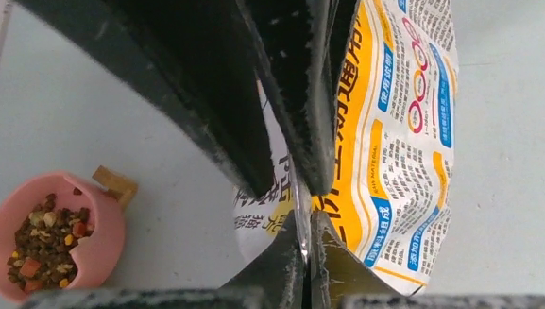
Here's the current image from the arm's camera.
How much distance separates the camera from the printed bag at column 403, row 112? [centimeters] 21.2
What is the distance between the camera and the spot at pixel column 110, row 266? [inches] 16.2
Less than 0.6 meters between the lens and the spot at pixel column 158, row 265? yes
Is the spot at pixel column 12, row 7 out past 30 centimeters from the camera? yes
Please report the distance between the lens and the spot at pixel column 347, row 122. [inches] 7.0
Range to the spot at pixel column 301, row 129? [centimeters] 8.7
